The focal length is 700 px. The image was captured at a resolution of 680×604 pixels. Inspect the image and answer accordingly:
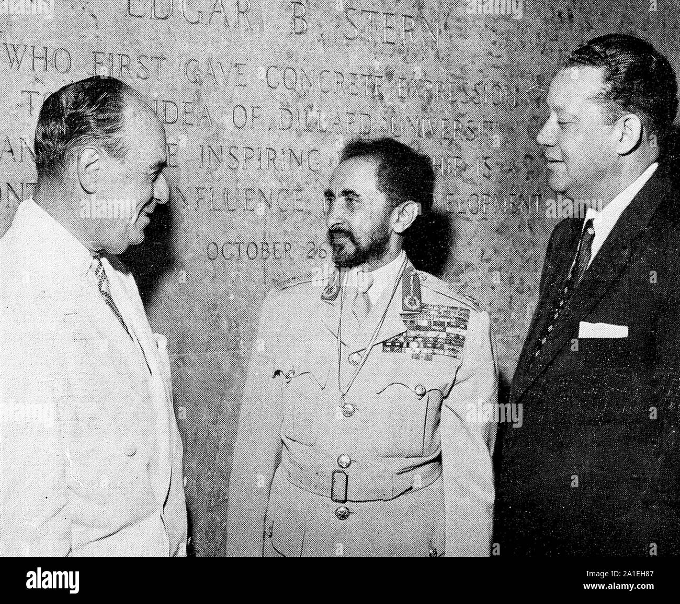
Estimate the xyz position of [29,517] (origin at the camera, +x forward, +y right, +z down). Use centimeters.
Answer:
(145, -65, 45)

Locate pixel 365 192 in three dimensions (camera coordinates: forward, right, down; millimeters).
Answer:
(1719, 63, -270)

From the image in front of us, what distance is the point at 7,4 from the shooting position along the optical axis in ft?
5.25

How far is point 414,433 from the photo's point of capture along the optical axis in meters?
1.68

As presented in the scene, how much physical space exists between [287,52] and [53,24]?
0.56m

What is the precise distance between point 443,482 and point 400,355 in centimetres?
32

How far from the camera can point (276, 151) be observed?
1812 millimetres

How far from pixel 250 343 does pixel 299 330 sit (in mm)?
160

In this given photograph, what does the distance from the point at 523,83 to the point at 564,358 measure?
81 centimetres

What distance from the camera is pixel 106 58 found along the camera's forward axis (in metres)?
1.65

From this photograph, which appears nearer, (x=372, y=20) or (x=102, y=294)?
(x=102, y=294)

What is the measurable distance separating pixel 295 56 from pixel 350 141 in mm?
257

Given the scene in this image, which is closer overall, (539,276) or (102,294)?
(102,294)

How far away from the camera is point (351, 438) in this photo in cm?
169

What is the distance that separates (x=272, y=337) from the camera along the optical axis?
1.79m

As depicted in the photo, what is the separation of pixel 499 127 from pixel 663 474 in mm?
1008

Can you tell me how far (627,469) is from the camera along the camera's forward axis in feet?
5.33

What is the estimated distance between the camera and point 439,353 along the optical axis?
1713 mm

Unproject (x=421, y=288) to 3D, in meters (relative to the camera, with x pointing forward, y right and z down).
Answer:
(1.76, 0.21, -0.03)

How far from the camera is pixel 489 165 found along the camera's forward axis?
196cm
